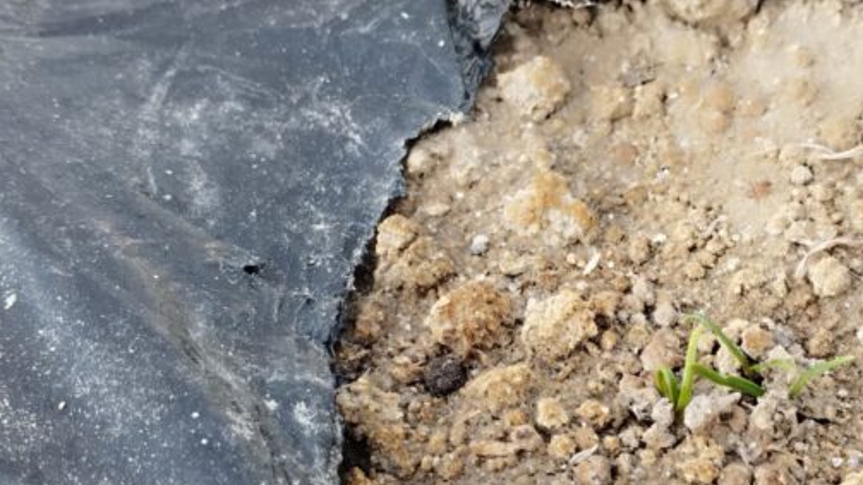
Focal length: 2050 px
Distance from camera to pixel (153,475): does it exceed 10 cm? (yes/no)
yes

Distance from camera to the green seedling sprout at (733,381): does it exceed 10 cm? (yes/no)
yes

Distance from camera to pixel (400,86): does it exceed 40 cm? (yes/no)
no

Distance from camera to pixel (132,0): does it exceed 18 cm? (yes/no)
yes

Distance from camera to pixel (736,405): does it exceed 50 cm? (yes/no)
no

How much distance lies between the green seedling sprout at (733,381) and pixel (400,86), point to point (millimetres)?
The direct distance between the green seedling sprout at (733,381) and pixel (400,86) works out to 64 mm.

